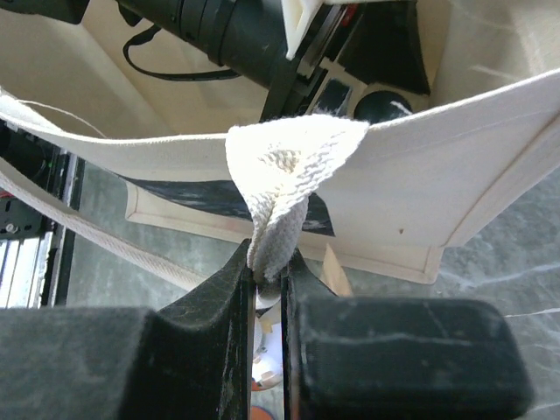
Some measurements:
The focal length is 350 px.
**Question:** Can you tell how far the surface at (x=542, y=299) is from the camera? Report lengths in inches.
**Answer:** 12.5 inches.

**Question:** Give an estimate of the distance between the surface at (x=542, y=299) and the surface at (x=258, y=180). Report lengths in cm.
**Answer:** 35.1 centimetres.

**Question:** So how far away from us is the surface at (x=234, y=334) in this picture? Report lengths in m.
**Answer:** 0.080 metres.

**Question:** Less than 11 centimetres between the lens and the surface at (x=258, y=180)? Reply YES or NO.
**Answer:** YES.

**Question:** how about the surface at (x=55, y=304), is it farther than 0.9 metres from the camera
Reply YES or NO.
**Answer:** NO.

